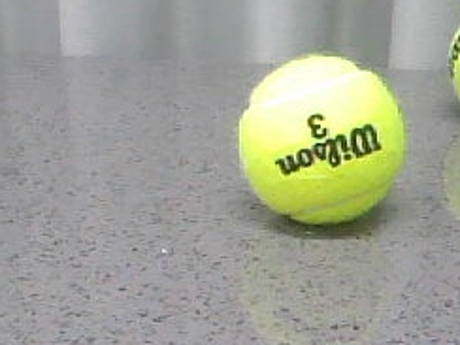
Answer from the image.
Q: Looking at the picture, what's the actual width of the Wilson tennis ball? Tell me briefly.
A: Best guess: 6.6 cm.
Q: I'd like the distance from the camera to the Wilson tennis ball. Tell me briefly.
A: Roughly 34.6 cm from the viewpoint.
